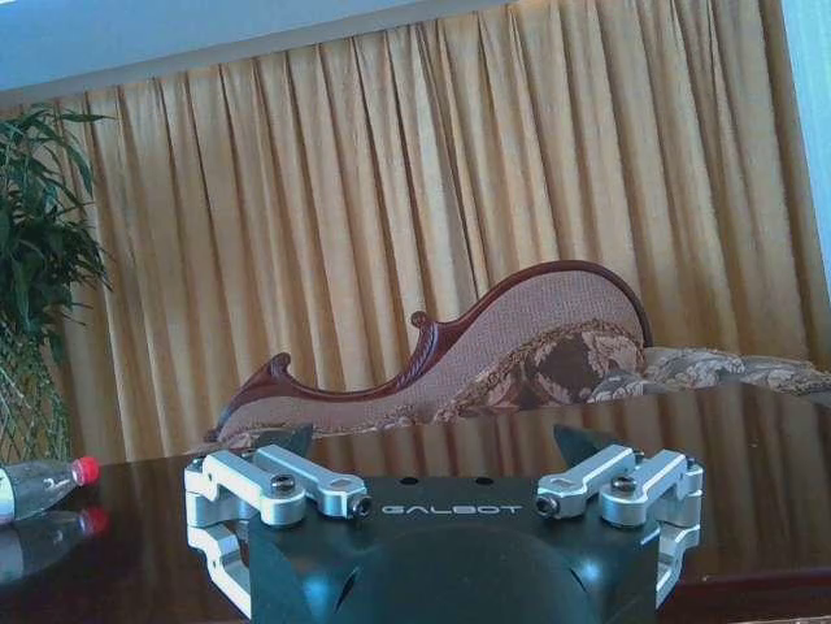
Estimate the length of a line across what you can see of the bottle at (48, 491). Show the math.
Physical size ≈ 5.5 cm
Edges: (45, 461), (51, 509)
Apparent size = √((51 - 45)² + (509 - 461)²) = 48 px
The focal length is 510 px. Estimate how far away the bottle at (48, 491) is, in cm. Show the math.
Distance = focal length · physical size / apparent size = 510 · 5.5 / 48 = 58.4 cm
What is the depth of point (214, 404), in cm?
257.0
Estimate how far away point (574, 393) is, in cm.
153.9
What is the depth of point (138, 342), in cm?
258.6
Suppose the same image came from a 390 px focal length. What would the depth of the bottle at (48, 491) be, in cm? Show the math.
Distance = focal length · physical size / apparent size = 390 · 5.5 / 48 = 44.7 cm
